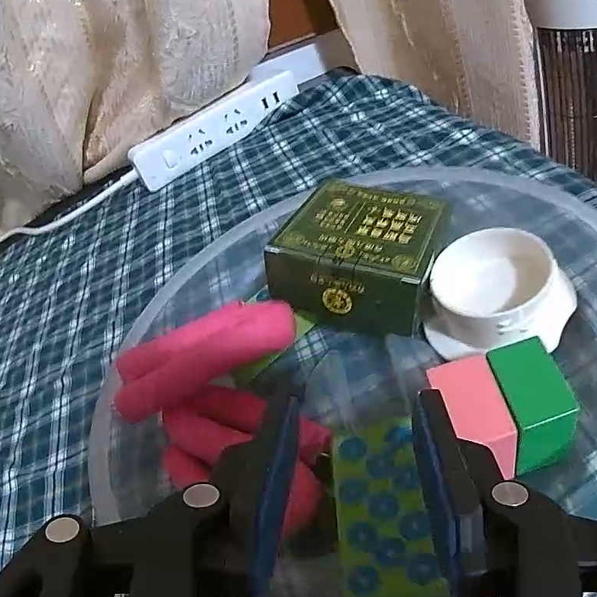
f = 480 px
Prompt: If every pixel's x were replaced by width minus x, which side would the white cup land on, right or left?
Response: left

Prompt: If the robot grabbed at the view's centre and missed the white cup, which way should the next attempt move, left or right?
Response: right

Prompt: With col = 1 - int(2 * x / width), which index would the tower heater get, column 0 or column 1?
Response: column 0

